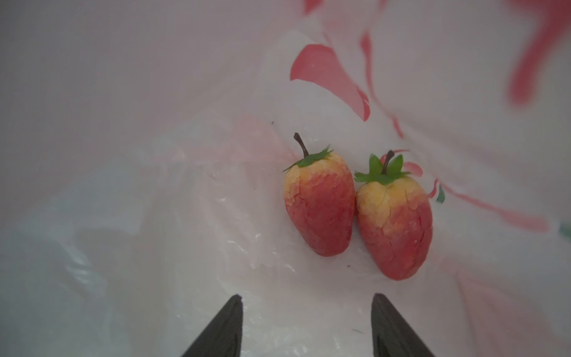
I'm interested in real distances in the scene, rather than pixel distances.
Query: Determine the distance from the point at (87, 343) to the point at (322, 316).
Result: roughly 17.2 centimeters
Query: From this vantage point, how far off is the point at (322, 316)?
Result: 16.1 centimeters.
Query: For this image, is the point at (305, 27) less than 20 centimeters away from the camera?
Result: No.
